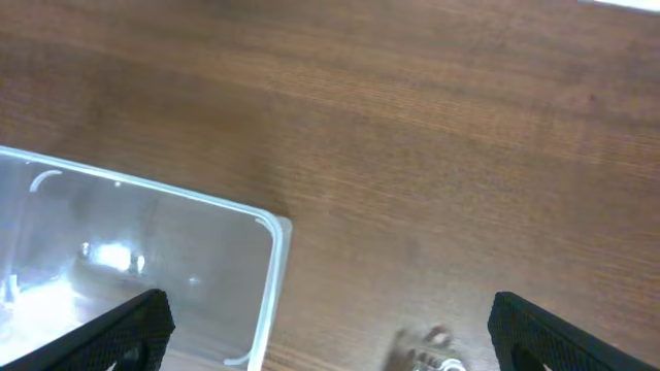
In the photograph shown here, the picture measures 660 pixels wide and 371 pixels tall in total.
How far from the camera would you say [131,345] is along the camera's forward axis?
78 mm

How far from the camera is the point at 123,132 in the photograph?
0.345 metres

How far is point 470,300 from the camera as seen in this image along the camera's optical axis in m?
0.307

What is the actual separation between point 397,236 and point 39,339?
1.256 feet

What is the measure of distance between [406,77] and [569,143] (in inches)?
6.35

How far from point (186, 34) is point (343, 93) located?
176 millimetres

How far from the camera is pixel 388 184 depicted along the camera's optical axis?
31.8cm

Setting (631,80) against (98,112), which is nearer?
(631,80)

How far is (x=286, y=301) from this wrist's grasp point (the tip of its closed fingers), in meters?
0.244

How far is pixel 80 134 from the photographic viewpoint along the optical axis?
0.349 m

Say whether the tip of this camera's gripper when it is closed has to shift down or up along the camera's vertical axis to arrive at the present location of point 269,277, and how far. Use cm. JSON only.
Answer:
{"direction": "down", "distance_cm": 5.6}

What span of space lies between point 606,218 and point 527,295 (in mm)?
99

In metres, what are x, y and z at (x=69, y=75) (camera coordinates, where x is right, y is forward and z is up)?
(-0.274, 0.353, 0.116)

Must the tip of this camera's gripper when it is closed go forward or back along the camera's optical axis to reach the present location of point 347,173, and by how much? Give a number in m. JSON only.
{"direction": "forward", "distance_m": 0.228}

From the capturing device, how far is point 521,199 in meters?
0.307

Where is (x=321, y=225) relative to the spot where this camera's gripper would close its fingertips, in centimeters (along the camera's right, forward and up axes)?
(-0.5, 22.8, -0.5)

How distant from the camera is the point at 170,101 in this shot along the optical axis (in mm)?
342

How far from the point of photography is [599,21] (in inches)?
12.09

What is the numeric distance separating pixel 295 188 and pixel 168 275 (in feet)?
0.512

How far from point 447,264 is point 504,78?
0.182 meters

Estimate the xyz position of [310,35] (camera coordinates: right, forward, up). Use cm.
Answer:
(-1.6, 33.1, 14.8)

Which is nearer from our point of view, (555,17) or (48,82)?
(555,17)

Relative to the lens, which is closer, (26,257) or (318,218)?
(318,218)

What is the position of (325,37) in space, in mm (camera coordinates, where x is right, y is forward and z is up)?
(-2, 330, 145)

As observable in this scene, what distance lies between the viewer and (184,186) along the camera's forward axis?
0.337 meters
